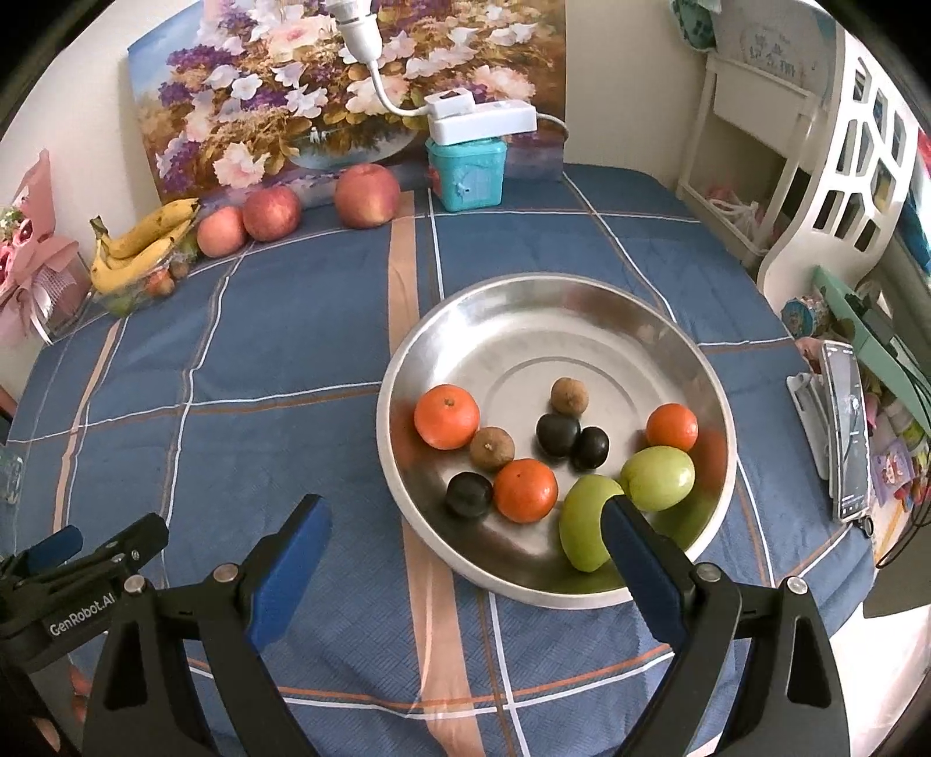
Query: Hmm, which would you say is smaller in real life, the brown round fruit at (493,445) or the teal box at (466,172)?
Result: the brown round fruit
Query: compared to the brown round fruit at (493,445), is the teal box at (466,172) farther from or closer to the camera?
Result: farther
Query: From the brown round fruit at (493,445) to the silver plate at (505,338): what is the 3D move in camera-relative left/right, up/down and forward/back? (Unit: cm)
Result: right by 2 cm; up by 8 cm; forward by 7 cm
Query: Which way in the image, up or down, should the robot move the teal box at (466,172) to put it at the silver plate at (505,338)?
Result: down
